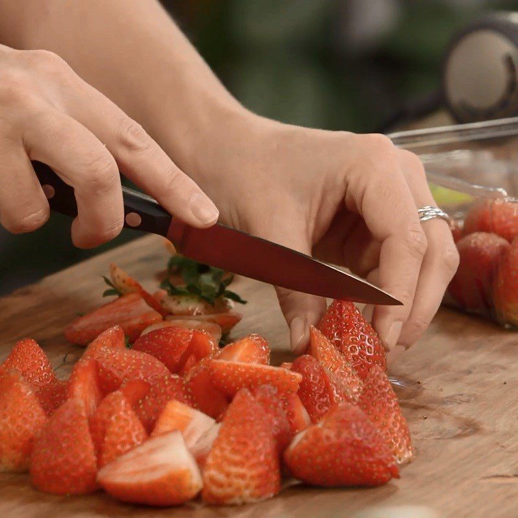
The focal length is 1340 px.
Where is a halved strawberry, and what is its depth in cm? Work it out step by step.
Location: (341, 450)
Edges: (287, 449), (390, 453)
Apparent size = sqrt((390 - 287)^2 + (453 - 449)^2) = 103 px
Real size: about 4.0 cm
Depth = focal length * real size / apparent size = 1340 * 4.0 / 103 = 52.0 cm
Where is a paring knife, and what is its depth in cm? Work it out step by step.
Location: (226, 247)
Edges: (37, 177), (400, 304)
Apparent size = sqrt((400 - 37)^2 + (304 - 177)^2) = 385 px
Real size: about 17.1 cm
Depth = focal length * real size / apparent size = 1340 * 17.1 / 385 = 59.5 cm
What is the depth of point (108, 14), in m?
0.711
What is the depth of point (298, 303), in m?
0.633
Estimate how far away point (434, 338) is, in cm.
67.6
